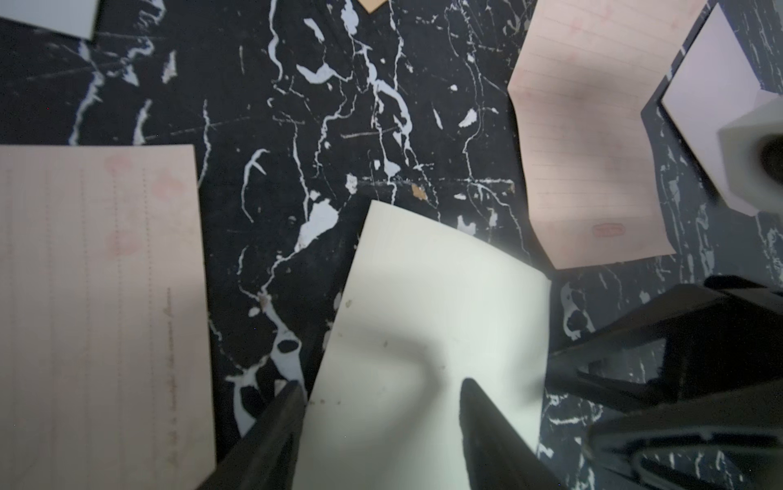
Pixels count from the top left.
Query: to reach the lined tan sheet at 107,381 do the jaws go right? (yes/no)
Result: No
